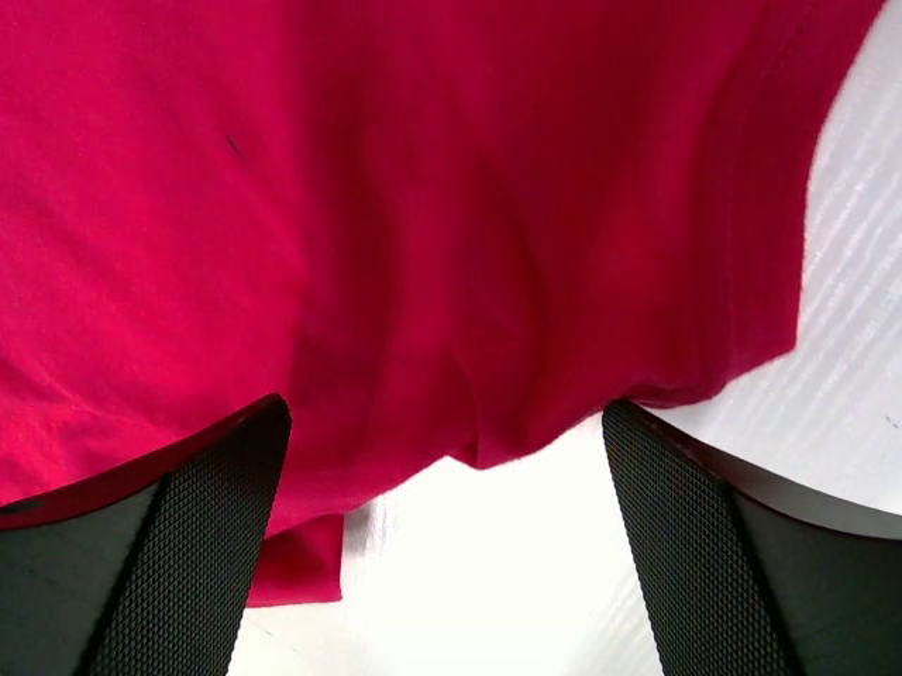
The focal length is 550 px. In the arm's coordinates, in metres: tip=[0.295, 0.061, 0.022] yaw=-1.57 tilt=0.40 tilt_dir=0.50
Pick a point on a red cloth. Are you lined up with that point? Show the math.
Red cloth: at (455, 224)
Going straight down, the gripper lands at: (442, 403)
Error right in the image ≈ 0.003 m
Error up in the image ≈ 0.049 m
Image right, in the arm's axes = (cos(yaw), sin(yaw)) = (cos(-1.57), sin(-1.57)) = (0.001, -1.000)
Image up, in the arm's axes = (-sin(yaw), cos(yaw)) = (1.000, 0.001)
Move = error right × image right + error up × image up = 0.003 × (0.001, -1.000) + 0.049 × (1.000, 0.001) = (0.049, -0.003) m
New position = tip + move = (0.295, 0.061) + (0.049, -0.003) = (0.344, 0.058) m
Length of the move = √(0.049² + (-0.003)²) = 0.049 m
Lined up (within 0.02 m)? 0.049 ≥ 0.02, so no
